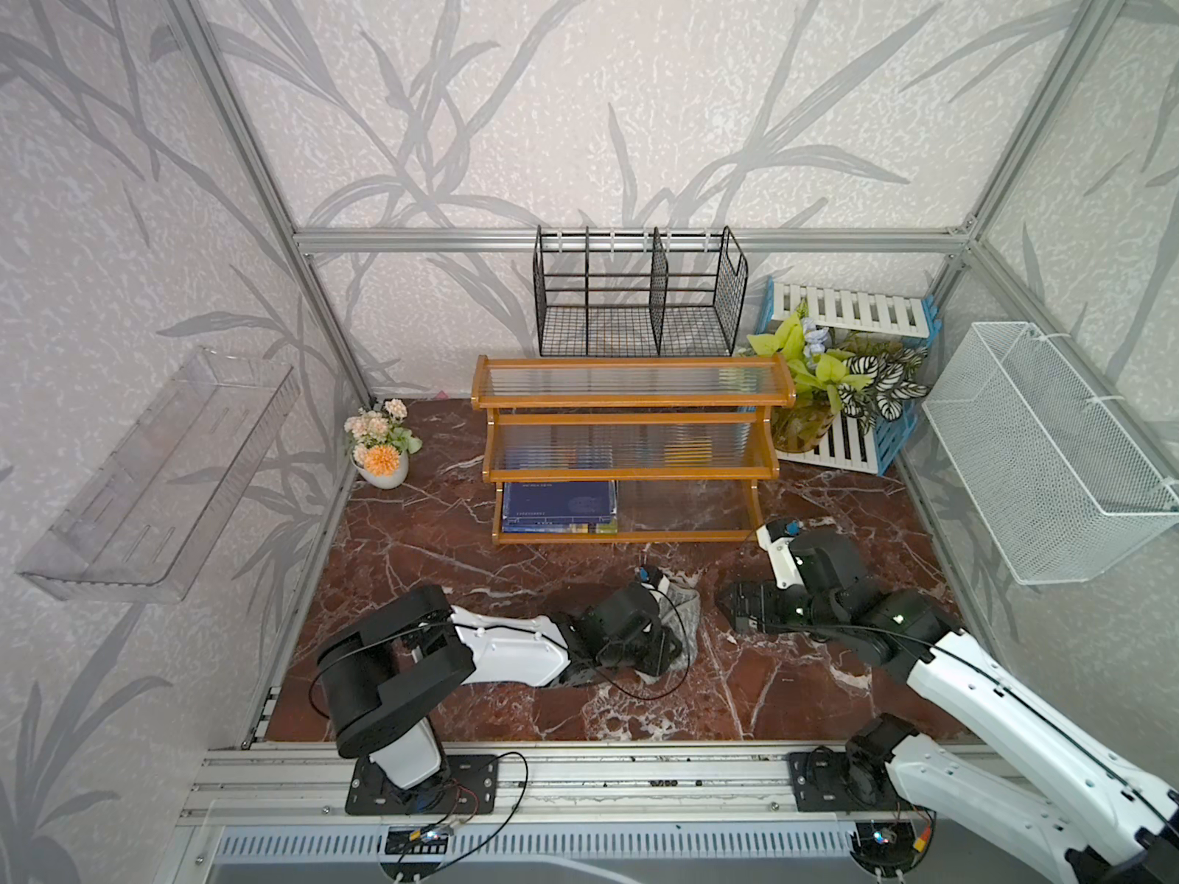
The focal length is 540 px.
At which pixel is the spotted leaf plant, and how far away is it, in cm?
(893, 384), 89.9 cm
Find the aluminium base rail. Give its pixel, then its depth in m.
(760, 778), 0.768 m
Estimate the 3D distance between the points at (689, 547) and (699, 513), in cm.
7.5
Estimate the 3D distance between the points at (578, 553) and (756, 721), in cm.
38.8
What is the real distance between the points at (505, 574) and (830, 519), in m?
0.619
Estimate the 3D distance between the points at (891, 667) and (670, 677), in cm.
37.7
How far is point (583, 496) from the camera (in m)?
1.005
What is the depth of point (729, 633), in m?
0.890
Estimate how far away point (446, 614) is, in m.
0.503
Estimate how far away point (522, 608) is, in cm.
92.3
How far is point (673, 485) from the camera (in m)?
1.087
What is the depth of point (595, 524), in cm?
98.5
